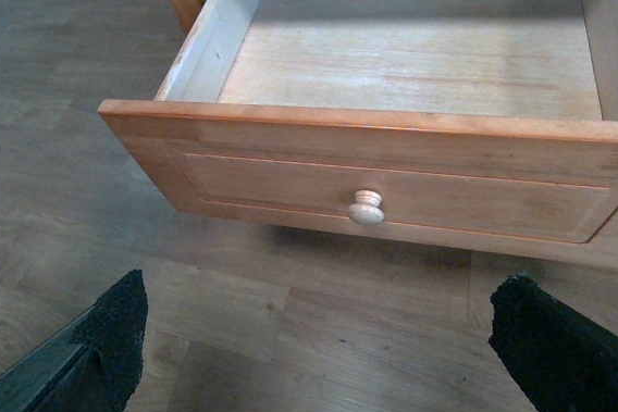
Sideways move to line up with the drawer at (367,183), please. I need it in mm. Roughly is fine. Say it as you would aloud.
forty-nine millimetres to the right
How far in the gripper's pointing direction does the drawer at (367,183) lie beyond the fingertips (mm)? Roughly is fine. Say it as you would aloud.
one hundred seventy-four millimetres
